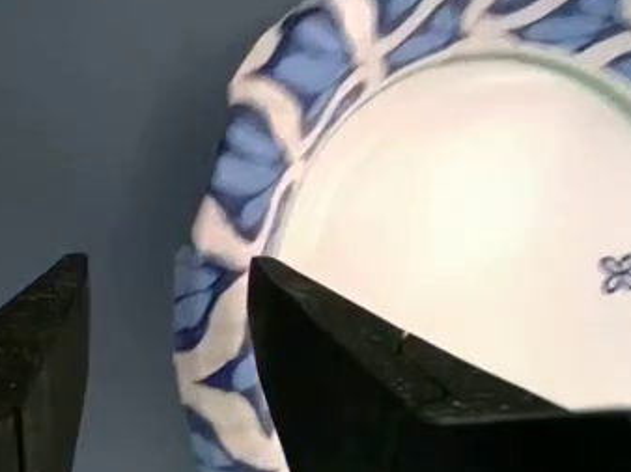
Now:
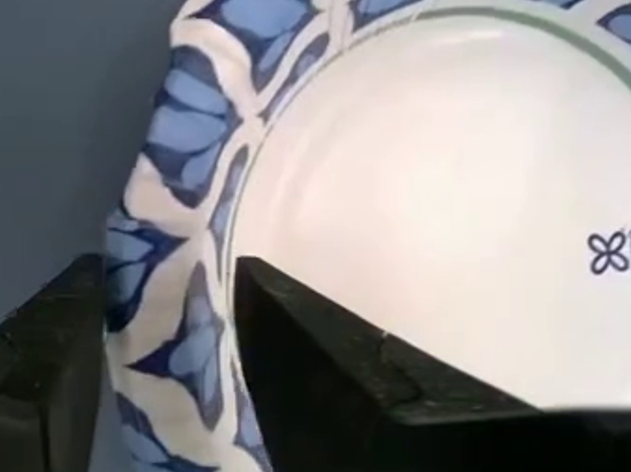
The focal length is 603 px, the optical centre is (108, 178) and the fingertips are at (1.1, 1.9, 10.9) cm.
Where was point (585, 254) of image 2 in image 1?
[598, 274]
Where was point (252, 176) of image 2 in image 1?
[295, 207]
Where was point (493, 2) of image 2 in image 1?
[513, 47]
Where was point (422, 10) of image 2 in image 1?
[449, 54]
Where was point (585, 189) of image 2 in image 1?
[596, 214]
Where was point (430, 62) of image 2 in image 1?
[455, 100]
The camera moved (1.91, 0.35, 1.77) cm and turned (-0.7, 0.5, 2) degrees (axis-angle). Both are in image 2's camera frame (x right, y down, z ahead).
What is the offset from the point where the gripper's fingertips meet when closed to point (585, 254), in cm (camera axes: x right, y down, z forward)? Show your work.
Match in image 1: (598, 274)
Lens distortion: too large to triangulate
Depth ≈ 14.6 cm
Right of the camera ≈ 11.7 cm
Down from the camera ≈ 1.9 cm
From the fingertips = (right, down, depth) − fingertips = (11.7, 1.9, 14.6) − (1.1, 1.9, 10.9) = (10.6, 0.0, 3.7) cm
Between the fingers? no
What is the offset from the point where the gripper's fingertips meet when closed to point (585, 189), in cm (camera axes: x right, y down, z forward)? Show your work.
Match in image 1: (596, 214)
Lens distortion: small
Without the rotation = (596, 214) rotated by (0.7, -0.5, -2) degrees = (588, 190)
Disparity in x = 588 − 585 = 3 px, too small to triangulate
Depth ≈ 14.5 cm
Right of the camera = (x − centre x) × depth ÷ focal length = (585 − 108) × 14.5 ÷ 603 = 11.5 cm
Down from the camera = (y − centre y) × depth ÷ focal length = (189 − 178) × 14.5 ÷ 603 = 0.3 cm
From the fingertips = (right, down, depth) − fingertips = (11.5, 0.3, 14.5) − (1.1, 1.9, 10.9) = (10.4, -1.6, 3.6) cm
Between the fingers? no
